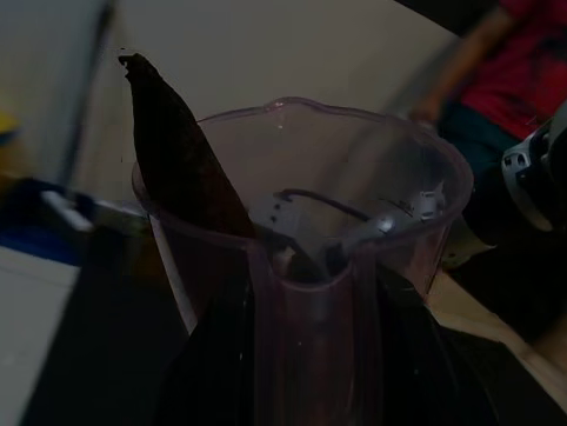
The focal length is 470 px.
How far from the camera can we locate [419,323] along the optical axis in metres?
0.078

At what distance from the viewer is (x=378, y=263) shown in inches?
3.71

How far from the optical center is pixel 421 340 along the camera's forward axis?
0.245ft

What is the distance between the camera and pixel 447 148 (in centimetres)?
16.6

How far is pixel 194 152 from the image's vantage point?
0.410 ft

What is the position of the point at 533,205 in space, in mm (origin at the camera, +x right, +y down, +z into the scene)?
(175, -5, 332)

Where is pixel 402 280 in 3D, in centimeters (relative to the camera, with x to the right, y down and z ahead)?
(2.2, 1.3, 8.9)

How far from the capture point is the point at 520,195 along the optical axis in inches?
13.20

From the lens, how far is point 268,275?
0.294ft

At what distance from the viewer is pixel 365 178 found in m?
0.184

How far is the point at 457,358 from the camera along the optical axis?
0.073 m

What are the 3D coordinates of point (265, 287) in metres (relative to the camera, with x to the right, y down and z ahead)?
(-0.003, 0.014, 0.087)
